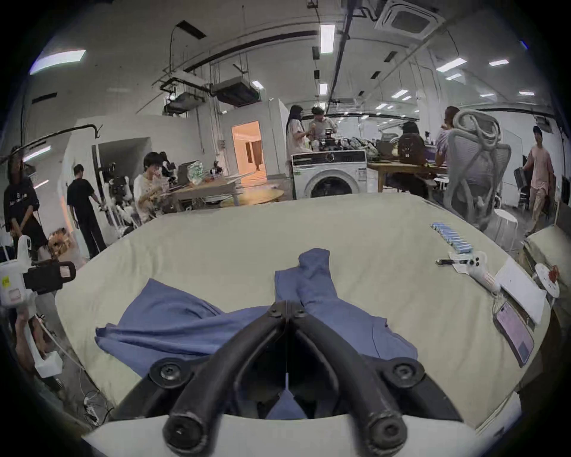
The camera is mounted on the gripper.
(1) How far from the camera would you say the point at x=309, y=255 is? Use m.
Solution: Roughly 0.42 m from the viewpoint.
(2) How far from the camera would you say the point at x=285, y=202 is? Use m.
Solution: Roughly 1.03 m from the viewpoint.
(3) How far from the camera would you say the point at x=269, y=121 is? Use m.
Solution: Roughly 5.26 m from the viewpoint.
